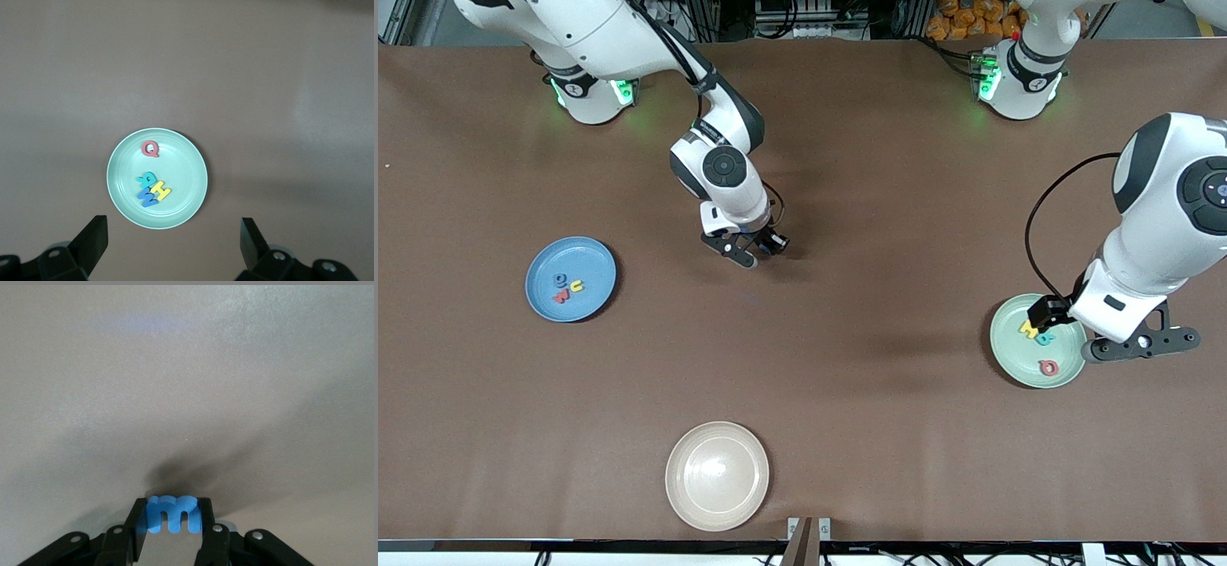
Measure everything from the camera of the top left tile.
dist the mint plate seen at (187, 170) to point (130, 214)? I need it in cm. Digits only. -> 14.6
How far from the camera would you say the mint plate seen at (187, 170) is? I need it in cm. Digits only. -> 45.3
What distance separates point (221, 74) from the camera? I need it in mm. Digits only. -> 440
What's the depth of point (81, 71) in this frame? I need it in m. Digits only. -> 0.465
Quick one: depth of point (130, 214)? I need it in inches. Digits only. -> 18.0
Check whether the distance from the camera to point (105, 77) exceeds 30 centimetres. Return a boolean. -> true
